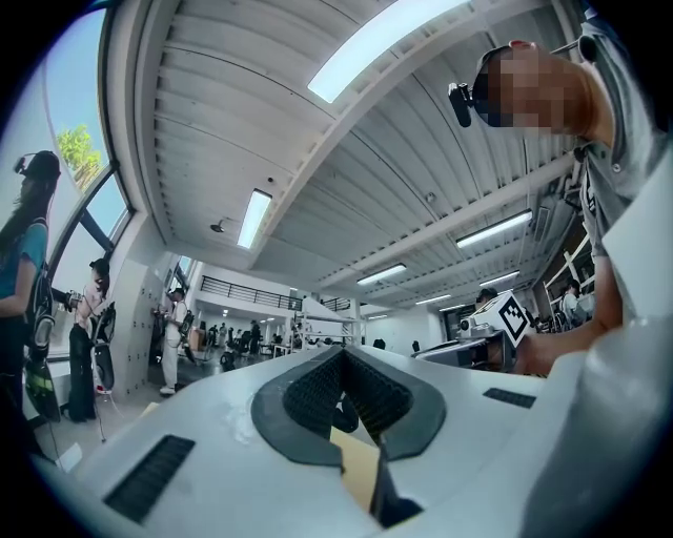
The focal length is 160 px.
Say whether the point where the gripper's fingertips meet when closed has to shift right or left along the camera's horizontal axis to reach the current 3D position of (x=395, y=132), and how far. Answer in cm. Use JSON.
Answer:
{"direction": "right", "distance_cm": 51.7}

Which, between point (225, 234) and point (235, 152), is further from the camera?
point (225, 234)

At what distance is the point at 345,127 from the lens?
104.3 cm

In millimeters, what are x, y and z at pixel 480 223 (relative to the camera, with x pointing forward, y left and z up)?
(2199, -2418, 777)

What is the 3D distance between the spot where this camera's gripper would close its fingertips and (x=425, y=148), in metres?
1.96

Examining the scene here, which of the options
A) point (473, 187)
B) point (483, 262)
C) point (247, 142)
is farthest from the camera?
point (483, 262)

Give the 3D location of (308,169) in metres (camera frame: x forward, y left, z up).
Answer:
(1.402, 0.312, 0.963)

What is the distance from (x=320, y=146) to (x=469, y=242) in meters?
2.47

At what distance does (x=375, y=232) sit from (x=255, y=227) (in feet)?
6.03

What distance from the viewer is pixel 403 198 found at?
1.93m

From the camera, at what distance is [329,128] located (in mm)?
1151

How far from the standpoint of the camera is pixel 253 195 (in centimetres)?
142.0

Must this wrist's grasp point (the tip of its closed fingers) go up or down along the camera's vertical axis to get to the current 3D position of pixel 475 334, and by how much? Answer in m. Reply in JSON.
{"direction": "down", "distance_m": 0.047}

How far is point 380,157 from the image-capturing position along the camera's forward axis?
1.45 meters

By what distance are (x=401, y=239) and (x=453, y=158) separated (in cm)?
157.6

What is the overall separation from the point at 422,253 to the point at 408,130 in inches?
98.09

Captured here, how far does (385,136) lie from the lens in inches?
49.00

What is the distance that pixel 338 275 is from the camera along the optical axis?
404.8 cm

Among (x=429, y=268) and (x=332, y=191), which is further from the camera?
(x=429, y=268)

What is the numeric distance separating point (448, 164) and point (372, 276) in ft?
8.32

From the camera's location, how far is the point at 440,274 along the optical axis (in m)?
3.89

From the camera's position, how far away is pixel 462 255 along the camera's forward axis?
3.22 metres

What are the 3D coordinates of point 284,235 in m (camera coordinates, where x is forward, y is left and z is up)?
(2.694, 0.987, 0.565)

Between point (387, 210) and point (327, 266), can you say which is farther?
point (327, 266)

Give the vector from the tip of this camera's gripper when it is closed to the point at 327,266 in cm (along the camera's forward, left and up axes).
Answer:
(364.2, 31.5, 9.0)

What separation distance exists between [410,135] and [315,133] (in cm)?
90.6

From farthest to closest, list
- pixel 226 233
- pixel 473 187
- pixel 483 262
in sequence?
pixel 483 262, pixel 226 233, pixel 473 187
